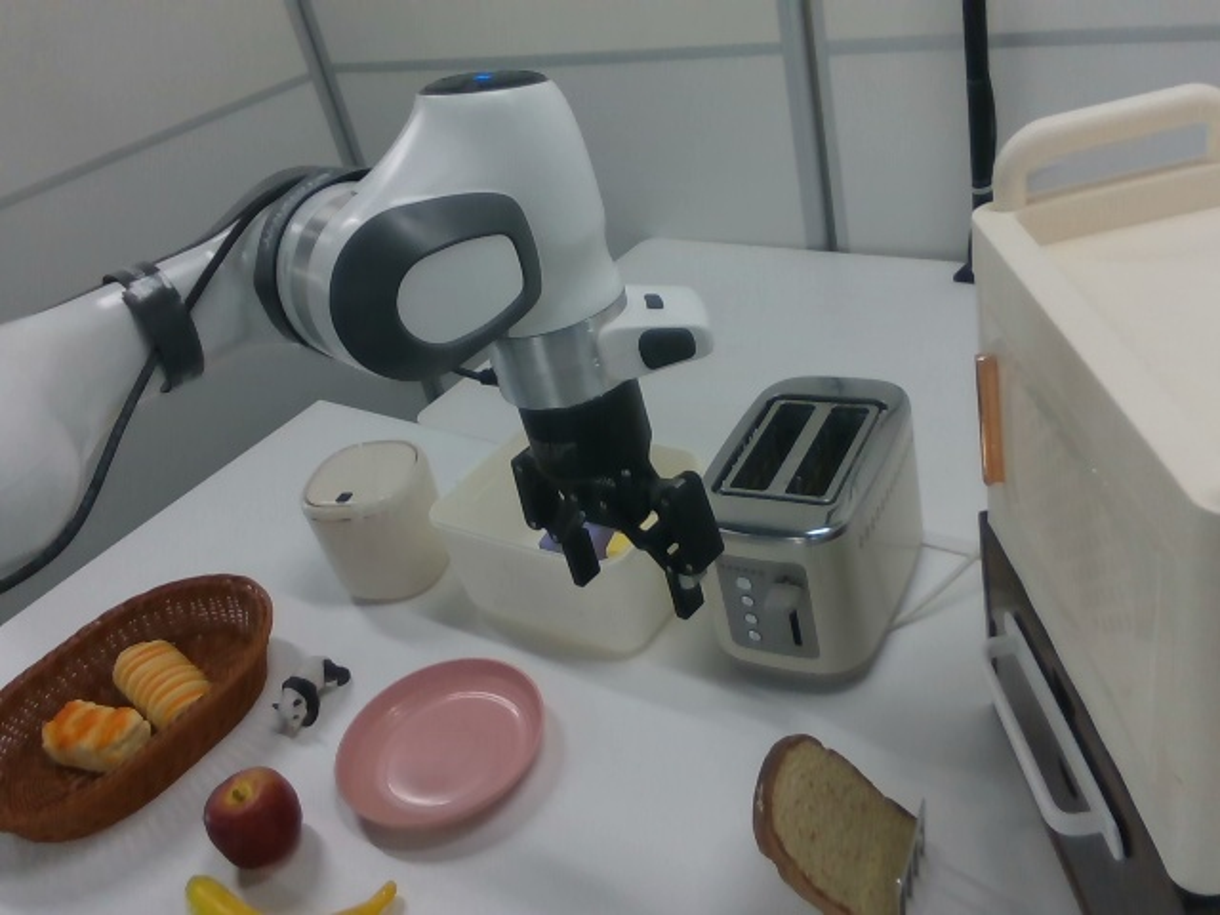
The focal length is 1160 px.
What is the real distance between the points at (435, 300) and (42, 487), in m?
0.192
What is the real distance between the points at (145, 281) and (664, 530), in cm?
32.8
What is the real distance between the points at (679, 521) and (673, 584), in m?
0.058
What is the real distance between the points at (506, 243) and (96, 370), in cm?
21.2
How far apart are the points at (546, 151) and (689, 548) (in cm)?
24.7
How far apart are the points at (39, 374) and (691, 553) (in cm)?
36.4
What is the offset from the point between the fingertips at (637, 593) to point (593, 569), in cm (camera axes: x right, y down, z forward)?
-3.0, -1.4, 2.8
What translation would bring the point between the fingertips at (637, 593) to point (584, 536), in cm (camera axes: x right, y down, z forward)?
-3.6, -3.7, 1.5
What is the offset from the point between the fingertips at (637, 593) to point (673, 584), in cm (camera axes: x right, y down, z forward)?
2.1, -1.2, -5.1
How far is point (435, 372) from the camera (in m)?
0.590
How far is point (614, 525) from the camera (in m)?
0.729
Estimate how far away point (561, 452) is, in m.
0.679
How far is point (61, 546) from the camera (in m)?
0.505
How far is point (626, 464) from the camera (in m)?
0.687
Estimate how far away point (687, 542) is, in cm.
69.0
